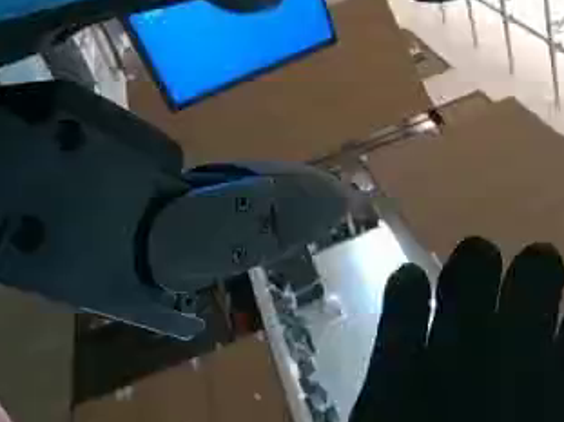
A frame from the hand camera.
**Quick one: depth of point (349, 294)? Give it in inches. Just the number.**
127.0

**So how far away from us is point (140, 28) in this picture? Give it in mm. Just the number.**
1274

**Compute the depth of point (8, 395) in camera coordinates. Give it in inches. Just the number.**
88.5

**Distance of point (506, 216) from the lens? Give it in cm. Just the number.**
297.4

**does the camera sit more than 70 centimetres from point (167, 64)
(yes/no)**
Yes

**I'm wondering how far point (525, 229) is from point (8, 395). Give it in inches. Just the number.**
77.9

